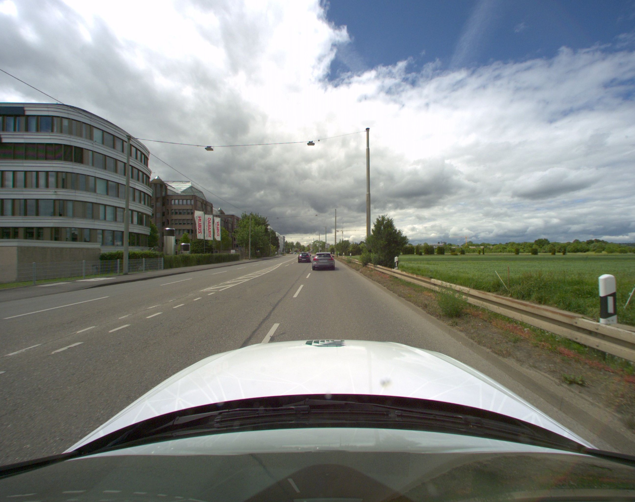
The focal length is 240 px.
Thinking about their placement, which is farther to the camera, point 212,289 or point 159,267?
point 159,267

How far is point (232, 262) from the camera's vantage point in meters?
39.1

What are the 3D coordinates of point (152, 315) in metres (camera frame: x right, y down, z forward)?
(-4.23, 1.62, 5.92)

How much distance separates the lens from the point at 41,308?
23.8 feet

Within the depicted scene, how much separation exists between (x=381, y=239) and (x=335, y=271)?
203 inches

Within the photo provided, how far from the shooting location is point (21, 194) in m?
29.5

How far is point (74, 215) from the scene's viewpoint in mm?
30551

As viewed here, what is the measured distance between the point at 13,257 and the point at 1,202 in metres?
24.7

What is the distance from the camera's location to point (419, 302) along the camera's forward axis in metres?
6.02

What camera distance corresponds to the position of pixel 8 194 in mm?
29295

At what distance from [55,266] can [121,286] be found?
11495mm

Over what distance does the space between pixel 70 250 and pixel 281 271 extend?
1718cm

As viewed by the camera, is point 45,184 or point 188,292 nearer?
point 188,292

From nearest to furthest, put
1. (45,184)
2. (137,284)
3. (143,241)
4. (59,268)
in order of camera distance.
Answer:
(137,284) < (59,268) < (45,184) < (143,241)

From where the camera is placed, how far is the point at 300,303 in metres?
7.11

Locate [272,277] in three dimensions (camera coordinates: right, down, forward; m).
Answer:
(-2.96, 1.67, 14.34)

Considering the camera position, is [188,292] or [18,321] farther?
[188,292]

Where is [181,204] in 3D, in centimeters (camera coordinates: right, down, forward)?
(-4240, -1339, 7155)

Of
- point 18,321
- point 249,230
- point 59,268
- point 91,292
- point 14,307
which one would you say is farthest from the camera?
point 249,230

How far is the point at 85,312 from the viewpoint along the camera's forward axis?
6651mm

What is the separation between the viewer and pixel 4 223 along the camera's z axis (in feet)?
96.7

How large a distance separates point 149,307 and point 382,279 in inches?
327

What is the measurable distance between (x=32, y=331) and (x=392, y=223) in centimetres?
1382
